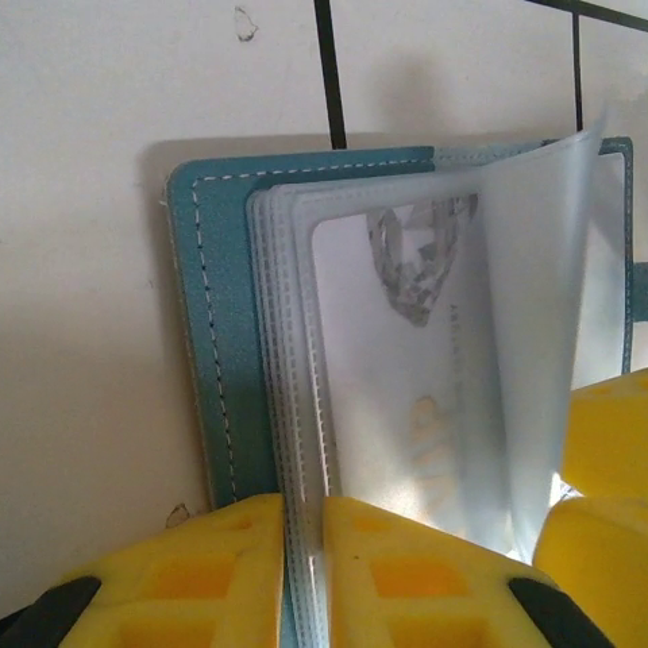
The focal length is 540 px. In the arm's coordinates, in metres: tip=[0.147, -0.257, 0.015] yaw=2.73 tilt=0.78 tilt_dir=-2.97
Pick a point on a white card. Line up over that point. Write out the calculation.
White card: pixel (404, 392)
Where the gripper would land: (301, 521)
Offset right in the image ~ 0.020 m
Offset up in the image ~ 0.021 m
Image right, in the arm's axes = (cos(yaw), sin(yaw)) = (cos(2.73), sin(2.73)) = (-0.916, 0.400)
Image up, in the arm's axes = (-sin(yaw), cos(yaw)) = (-0.400, -0.916)
Move = offset right * image right + offset up * image up = 0.020 * (-0.916, 0.400) + 0.021 * (-0.400, -0.916) = (-0.027, -0.011) m
Goal = tip + move = (0.147, -0.257) + (-0.027, -0.011) = (0.120, -0.268) m
Distance to move = sqrt((-0.027)**2 + (-0.011)**2) = 0.029 m
Lined up already (within 0.02 m)? 0.029 >= 0.02, so no
